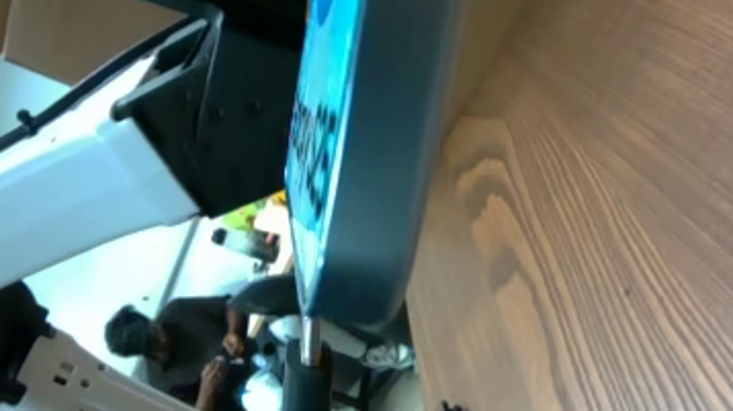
> How far is the spot at pixel 709,170 beyond the spot at pixel 115,119 as seen from the camera? I need it in millimetres. Format: JSON
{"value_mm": 206}
> How far is the spot at pixel 582,15 beyond the spot at pixel 351,199 as seen from the camera? I need it in millimetres. Format: JSON
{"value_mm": 618}
> How far is the spot at pixel 707,172 beyond the spot at pixel 39,391 as seen from the camera? I need it in millimetres. Format: JSON
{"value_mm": 90}
> How far apart are the spot at pixel 582,15 and the spot at pixel 13,324 in real space, point to point? I need it in millimetres. Format: JSON
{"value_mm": 571}
> i need the depth for the spot at pixel 13,324
I need it in millimetres. Format: JSON
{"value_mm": 349}
> Kindly provide the distance between the spot at pixel 707,172 and the spot at pixel 351,199. I need it in millimetres. Format: JSON
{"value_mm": 437}
